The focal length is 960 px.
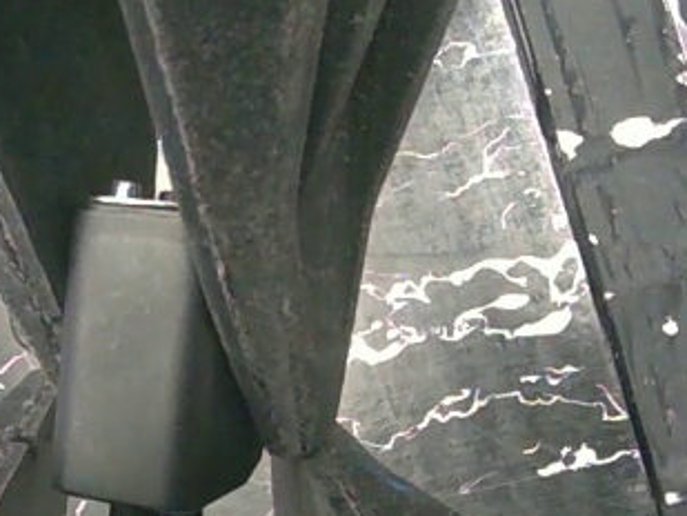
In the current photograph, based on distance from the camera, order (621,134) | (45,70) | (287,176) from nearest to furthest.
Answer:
(287,176) → (45,70) → (621,134)

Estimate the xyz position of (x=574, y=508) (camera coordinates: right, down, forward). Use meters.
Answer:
(0.105, 0.117, 0.466)

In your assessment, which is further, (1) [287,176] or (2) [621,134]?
(2) [621,134]

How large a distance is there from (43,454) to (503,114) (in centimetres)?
39.0

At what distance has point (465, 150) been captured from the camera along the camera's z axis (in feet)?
1.56

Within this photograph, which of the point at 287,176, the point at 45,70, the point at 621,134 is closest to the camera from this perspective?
the point at 287,176

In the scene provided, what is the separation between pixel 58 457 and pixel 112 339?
0.01 metres

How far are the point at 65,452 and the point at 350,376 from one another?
379mm

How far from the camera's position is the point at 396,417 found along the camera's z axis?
18.69 inches

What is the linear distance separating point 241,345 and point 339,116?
0.087 feet

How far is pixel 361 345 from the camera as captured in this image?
0.48 m

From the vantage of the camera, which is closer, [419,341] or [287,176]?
[287,176]

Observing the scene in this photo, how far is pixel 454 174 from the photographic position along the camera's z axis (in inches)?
18.69

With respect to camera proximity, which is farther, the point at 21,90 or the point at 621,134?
the point at 621,134

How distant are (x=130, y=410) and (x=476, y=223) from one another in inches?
15.15

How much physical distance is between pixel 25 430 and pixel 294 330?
0.04 meters

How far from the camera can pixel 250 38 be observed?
0.230 ft

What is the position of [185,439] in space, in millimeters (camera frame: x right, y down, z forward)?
(-16, 19, 98)

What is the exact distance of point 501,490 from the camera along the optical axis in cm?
46.9

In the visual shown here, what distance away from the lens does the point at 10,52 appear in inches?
3.75

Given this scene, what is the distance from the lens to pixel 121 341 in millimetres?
101

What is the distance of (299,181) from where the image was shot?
84 mm

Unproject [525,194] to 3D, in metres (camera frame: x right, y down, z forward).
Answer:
(0.083, -0.029, 0.472)
